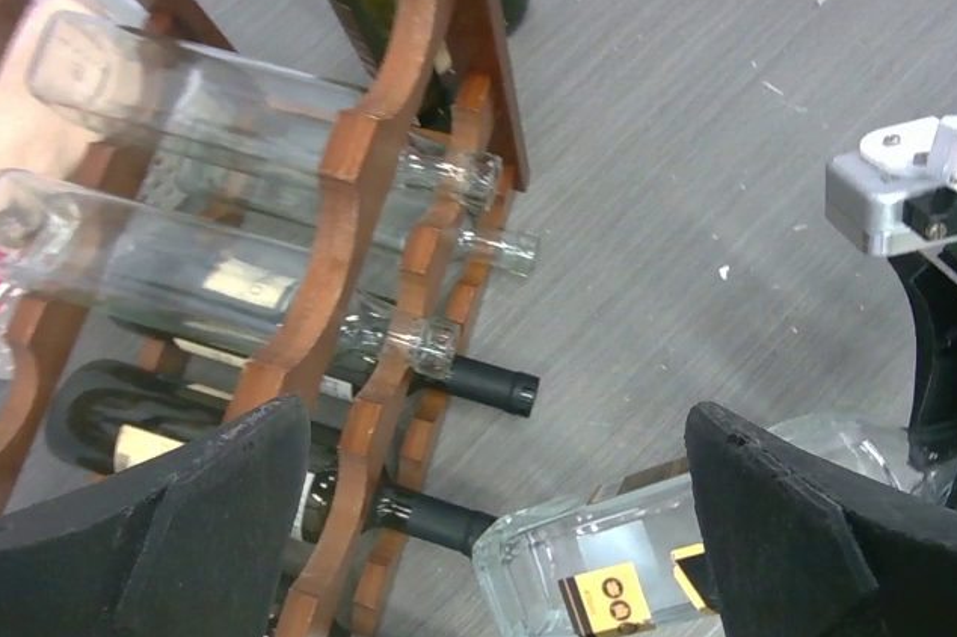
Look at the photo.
Q: If I poke the wine bottle near 126,414 on its left side, will it slide toward the centre of the photo?
A: yes
Q: Hit the wine bottle near 126,414 sideways toward the nearest side edge of the frame. Which way is that, right or left?
A: left
